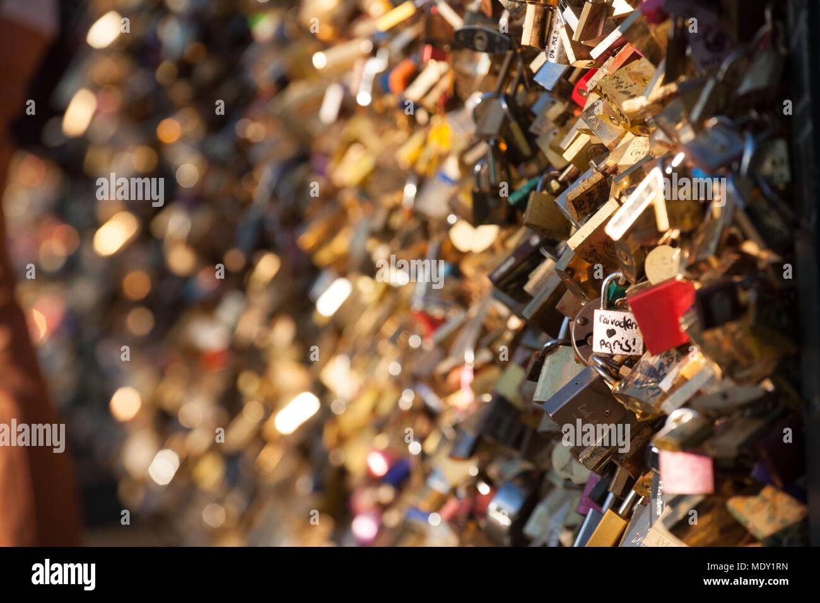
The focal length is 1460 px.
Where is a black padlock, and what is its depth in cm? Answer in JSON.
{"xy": [483, 40], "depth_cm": 117.0}
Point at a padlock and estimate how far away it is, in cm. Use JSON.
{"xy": [492, 103], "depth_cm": 116.9}
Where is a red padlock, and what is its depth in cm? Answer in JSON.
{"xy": [663, 313], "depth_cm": 93.9}
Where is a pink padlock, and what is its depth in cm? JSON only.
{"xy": [686, 472], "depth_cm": 90.9}
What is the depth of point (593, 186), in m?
1.03
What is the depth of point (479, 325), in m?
1.27
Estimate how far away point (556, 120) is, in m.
1.13
